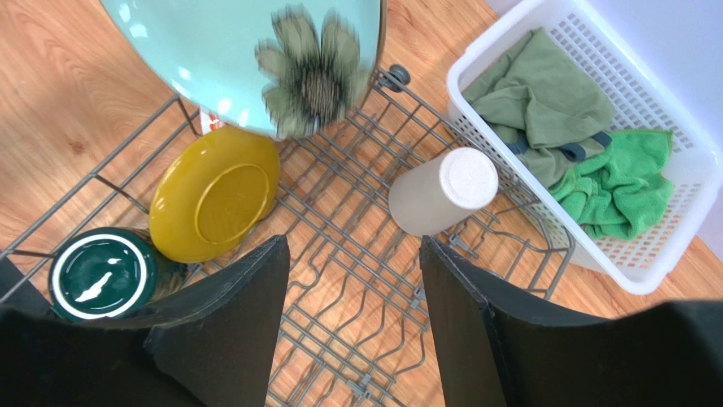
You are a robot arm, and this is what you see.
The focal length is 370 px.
Please tell me the depth of the point at (640, 357) as seen from the camera. I need it in cm. Leave out the unit.
Answer:
3.9
In this picture, how far from the camera is the point at (246, 385), in cm? Leave out the unit.
Answer:
9.4
Depth of the point at (68, 38) from the viewer, in cm? Leave out the unit.
Answer:
42.2
